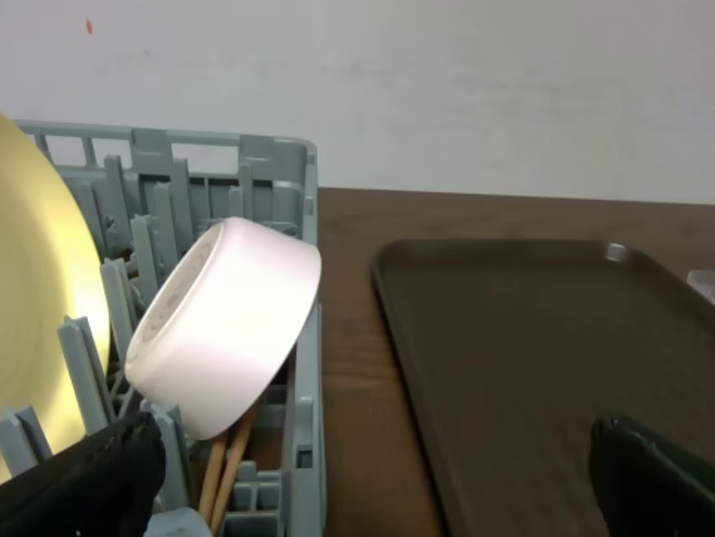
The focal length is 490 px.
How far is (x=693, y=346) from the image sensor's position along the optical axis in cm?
38.5

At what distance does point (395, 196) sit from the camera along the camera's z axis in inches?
23.69

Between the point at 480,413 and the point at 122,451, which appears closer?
the point at 122,451

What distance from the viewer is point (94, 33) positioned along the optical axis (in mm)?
505

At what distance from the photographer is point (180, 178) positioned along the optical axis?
43.9 cm

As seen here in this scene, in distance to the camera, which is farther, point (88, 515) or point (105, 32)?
point (105, 32)

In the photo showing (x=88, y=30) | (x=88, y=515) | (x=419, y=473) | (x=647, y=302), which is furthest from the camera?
(x=88, y=30)

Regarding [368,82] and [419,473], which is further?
[368,82]

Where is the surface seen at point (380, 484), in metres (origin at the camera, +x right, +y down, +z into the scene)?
(0.013, 0.119, 0.266)

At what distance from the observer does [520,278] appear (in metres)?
0.455

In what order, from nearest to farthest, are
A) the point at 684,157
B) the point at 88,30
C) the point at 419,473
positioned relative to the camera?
1. the point at 419,473
2. the point at 88,30
3. the point at 684,157

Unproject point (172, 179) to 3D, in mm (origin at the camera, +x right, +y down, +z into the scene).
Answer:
(-166, -79, 438)

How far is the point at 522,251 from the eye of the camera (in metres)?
0.490

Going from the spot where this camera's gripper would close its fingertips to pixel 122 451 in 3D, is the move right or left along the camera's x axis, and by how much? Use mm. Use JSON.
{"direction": "left", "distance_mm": 42}

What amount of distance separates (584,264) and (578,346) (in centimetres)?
14.0

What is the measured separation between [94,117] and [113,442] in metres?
0.567

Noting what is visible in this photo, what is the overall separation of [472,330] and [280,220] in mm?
207

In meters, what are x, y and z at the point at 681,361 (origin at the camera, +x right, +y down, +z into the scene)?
(0.254, 0.073, 0.368)

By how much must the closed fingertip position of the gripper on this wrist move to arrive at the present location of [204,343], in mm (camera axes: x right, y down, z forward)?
(-67, -2, 113)

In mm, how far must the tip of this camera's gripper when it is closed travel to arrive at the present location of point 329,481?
191

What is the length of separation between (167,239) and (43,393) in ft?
0.617

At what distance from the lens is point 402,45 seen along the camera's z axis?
0.532m

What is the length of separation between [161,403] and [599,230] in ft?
1.697

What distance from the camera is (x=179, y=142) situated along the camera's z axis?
1.434 feet

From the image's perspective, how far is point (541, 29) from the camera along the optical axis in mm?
532

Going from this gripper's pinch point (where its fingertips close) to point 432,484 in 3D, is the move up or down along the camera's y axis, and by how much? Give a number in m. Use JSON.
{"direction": "down", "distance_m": 0.086}

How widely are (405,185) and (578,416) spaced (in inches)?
14.75
